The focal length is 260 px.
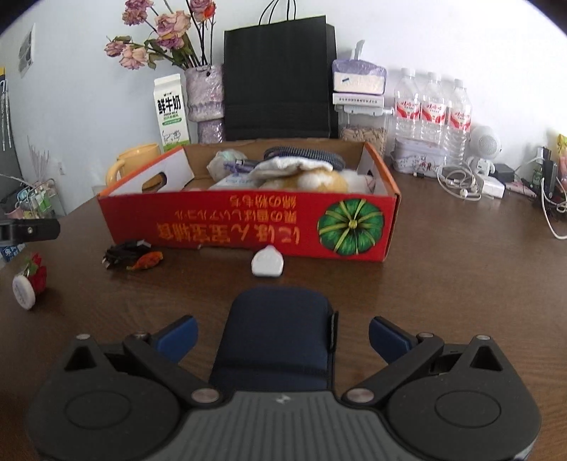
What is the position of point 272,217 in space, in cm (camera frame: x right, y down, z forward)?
(-1.0, -3.3, 23.1)

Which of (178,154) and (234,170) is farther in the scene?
(178,154)

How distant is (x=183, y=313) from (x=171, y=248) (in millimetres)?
105

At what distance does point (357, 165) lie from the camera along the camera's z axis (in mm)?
402

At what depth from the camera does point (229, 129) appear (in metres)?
0.579

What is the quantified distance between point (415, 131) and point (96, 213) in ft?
2.201

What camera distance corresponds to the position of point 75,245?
0.304m

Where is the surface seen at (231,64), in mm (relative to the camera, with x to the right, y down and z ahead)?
(-120, -439, 481)

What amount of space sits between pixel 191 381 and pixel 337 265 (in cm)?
19.9

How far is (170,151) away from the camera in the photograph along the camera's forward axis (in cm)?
39.3

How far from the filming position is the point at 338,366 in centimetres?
15.9

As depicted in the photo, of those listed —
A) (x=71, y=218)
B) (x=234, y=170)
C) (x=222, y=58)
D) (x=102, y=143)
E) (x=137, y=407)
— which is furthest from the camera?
(x=102, y=143)

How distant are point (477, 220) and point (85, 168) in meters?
1.561

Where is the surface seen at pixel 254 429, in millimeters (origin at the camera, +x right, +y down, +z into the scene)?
(-6, 35, 44)

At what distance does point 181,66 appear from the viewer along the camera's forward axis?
507 mm

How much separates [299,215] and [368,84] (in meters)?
0.368

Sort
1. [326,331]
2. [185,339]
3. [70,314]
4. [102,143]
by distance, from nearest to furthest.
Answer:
1. [185,339]
2. [326,331]
3. [70,314]
4. [102,143]

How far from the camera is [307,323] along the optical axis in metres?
0.153

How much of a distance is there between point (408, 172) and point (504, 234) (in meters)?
0.239

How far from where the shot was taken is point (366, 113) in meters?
0.434

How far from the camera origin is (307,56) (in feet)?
1.375

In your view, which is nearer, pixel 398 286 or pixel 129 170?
pixel 398 286
